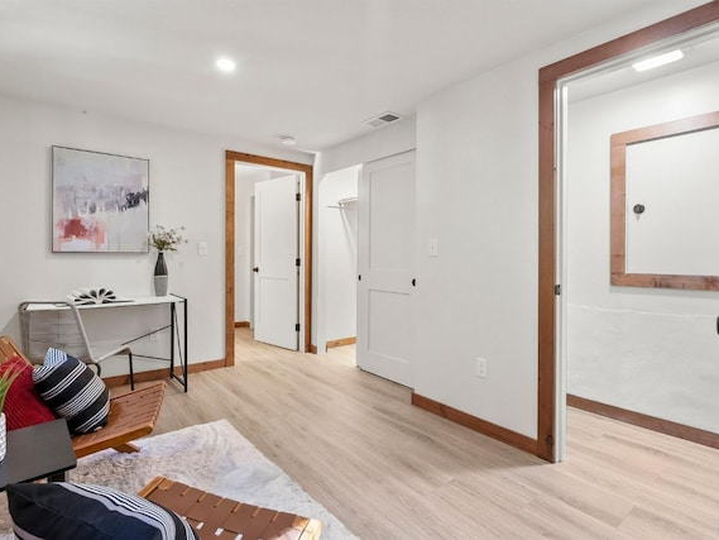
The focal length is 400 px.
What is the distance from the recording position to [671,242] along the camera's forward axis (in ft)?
8.66

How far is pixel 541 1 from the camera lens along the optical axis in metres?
1.86

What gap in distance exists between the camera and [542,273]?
2259 mm

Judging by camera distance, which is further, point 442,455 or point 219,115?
point 219,115

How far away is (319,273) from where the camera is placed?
4.58 meters

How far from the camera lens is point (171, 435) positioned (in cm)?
247

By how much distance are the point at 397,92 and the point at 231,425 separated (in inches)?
101

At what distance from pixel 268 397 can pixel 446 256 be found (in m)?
1.77

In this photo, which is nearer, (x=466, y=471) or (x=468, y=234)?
(x=466, y=471)

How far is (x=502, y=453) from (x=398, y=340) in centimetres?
149

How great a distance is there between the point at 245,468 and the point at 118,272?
7.38 ft

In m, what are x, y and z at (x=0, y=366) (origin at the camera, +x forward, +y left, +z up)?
(1.76, 1.58, -0.42)

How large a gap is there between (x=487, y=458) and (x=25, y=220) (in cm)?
364

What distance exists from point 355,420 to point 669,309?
2202 mm

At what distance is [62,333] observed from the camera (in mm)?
2778

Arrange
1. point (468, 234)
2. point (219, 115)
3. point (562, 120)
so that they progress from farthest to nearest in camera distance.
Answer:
point (219, 115), point (468, 234), point (562, 120)

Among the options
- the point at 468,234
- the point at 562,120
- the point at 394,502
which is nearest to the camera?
the point at 394,502

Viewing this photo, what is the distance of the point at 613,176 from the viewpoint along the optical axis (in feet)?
9.50

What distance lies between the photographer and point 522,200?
236cm

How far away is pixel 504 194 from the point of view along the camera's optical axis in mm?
2451

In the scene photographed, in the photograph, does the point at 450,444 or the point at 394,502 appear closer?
the point at 394,502

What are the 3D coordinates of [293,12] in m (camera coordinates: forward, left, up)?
(1.94, 0.32, 1.24)

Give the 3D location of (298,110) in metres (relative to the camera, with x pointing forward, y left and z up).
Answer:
(3.23, 0.49, 1.28)
